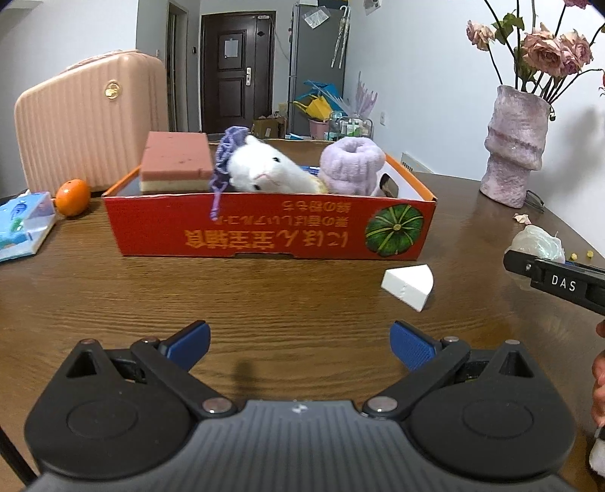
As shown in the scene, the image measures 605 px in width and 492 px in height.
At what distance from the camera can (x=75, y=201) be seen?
12.61 inches

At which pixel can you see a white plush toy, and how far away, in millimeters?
(264, 170), 210 millimeters

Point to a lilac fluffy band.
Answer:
(352, 165)

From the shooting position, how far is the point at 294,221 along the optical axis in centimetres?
24.6

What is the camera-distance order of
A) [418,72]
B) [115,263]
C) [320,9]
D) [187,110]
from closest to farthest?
1. [115,263]
2. [418,72]
3. [320,9]
4. [187,110]

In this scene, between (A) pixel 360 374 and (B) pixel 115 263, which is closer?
(A) pixel 360 374

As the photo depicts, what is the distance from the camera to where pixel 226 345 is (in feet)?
0.613

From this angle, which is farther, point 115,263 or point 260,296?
point 115,263

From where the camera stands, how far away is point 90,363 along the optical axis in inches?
2.88

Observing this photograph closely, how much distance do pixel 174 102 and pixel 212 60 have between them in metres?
1.234

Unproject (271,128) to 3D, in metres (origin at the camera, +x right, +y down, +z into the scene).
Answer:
(-0.429, -1.809, 3.821)

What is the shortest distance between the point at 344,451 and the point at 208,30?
495.4cm

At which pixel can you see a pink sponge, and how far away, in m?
(176, 160), 0.240 m

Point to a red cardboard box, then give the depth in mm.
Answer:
(264, 227), 249 mm

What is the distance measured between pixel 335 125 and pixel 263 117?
254.1 cm

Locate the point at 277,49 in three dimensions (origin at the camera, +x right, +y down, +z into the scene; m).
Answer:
(-0.365, -3.160, 3.566)

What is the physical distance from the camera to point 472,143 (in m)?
0.823

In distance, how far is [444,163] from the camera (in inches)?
40.31

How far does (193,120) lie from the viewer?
12.290 feet

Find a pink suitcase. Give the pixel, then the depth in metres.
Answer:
(87, 121), 0.315 metres

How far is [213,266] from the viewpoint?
0.258 meters

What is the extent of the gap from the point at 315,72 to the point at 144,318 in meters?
2.905

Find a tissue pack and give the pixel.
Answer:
(22, 223)
